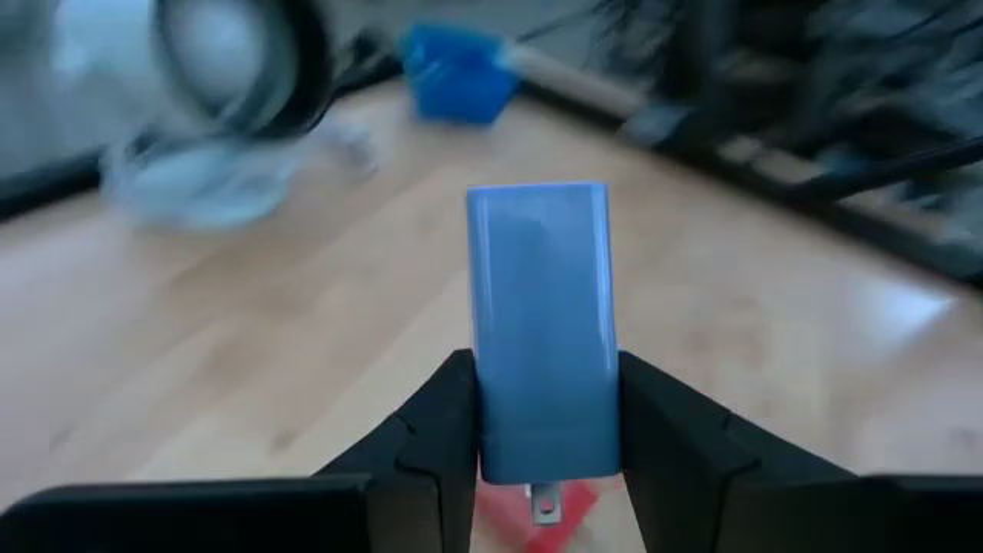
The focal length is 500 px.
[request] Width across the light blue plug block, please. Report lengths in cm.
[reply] 2.5
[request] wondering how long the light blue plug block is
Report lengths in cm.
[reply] 5.2
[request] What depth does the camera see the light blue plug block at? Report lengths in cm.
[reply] 8.7
